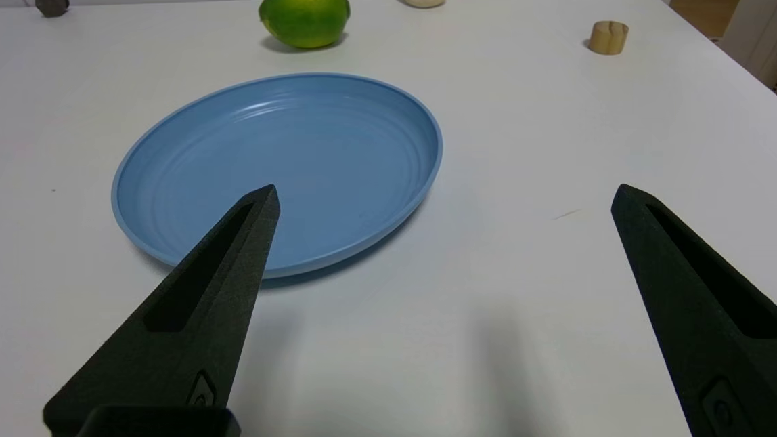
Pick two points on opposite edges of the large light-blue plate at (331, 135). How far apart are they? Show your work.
Physical size: about 19.0 cm
Opposite edges: (114, 213), (441, 140)
Apparent size = sqrt((441 - 114)^2 + (213 - 140)^2) = 335 px
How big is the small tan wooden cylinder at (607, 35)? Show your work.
Physical size: about 3.1 cm
Opposite edges: (603, 53), (612, 21)
Apparent size = sqrt((612 - 603)^2 + (53 - 21)^2) = 33 px
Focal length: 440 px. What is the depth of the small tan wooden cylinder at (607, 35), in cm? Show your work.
Distance from the camera = focal length * physical size / apparent size = 440 * 3.1 / 33 = 41.3 cm
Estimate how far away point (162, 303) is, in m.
0.079
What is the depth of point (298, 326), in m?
0.212
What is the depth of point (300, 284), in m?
0.231
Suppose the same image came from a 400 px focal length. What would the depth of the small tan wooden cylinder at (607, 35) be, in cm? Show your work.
Distance from the camera = focal length * physical size / apparent size = 400 * 3.1 / 33 = 37.6 cm
